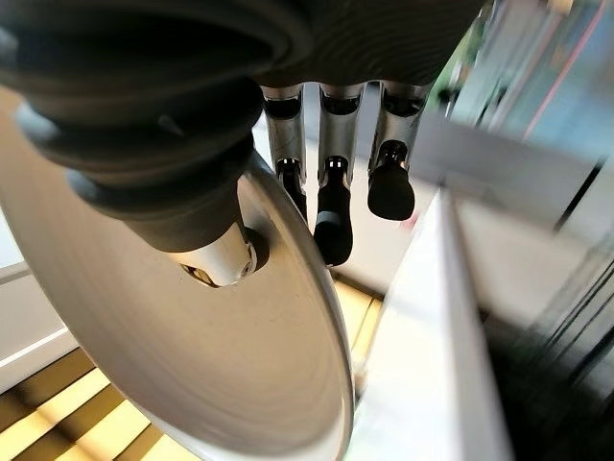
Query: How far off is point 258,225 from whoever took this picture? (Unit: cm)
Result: Approximately 10.9 cm.
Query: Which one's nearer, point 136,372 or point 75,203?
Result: Point 75,203.
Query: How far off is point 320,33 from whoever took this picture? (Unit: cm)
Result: Approximately 5.5 cm.
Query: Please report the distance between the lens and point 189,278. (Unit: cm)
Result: Approximately 16.4 cm.
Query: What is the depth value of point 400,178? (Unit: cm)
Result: Approximately 12.1 cm.
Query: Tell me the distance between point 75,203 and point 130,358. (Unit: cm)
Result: Approximately 9.9 cm.
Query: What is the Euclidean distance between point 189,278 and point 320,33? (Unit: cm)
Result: Approximately 13.7 cm.
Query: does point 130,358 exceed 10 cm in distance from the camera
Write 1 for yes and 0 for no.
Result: 1
